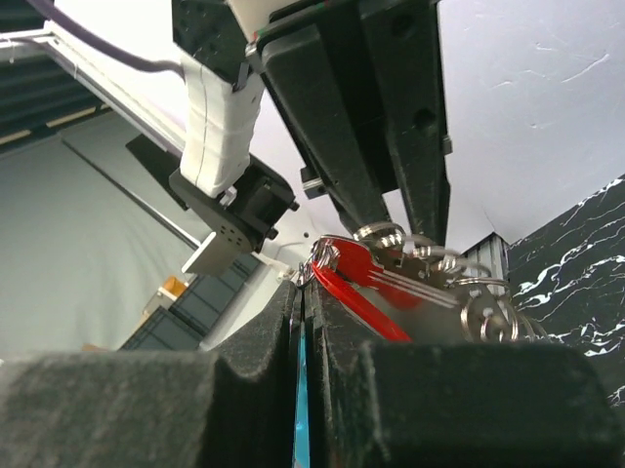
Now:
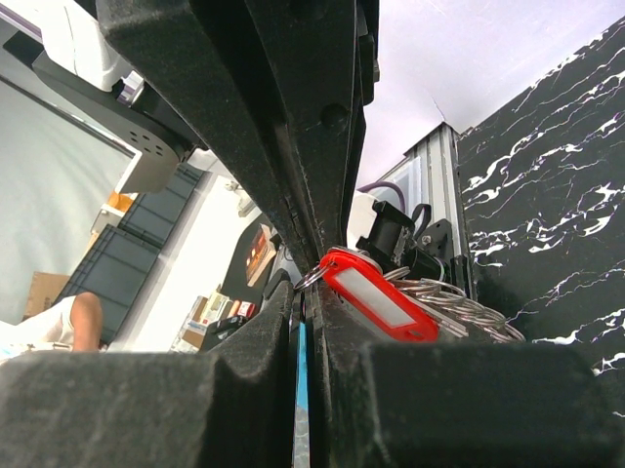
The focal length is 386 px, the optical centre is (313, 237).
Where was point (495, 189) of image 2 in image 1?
[546, 294]
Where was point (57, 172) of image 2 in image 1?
[126, 253]
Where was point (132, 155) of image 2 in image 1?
[195, 247]
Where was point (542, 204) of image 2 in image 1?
[595, 309]
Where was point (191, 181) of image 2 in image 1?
[243, 275]
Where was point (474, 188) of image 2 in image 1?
[524, 293]
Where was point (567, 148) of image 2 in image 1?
[618, 259]
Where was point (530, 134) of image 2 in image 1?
[580, 245]
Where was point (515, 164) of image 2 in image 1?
[565, 272]
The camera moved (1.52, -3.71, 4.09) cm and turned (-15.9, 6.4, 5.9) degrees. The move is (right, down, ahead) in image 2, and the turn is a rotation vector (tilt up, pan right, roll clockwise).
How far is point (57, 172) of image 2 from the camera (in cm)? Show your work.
Same point in image 1: (126, 253)
Lens distortion: small
With the camera's turn undone = (126, 253) rotated by (15.9, -6.4, -5.9) degrees = (62, 165)
Parallax in y = 165 - 172 = -7 px, too small to triangulate
Depth ≈ 246.6 cm
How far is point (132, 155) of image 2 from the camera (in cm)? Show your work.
Same point in image 1: (195, 247)
Lens distortion: small
With the camera's turn undone = (195, 247) rotated by (15.9, -6.4, -5.9) degrees = (138, 152)
Parallax in x = 138 - 132 = 6 px, too small to triangulate
Depth ≈ 279.9 cm
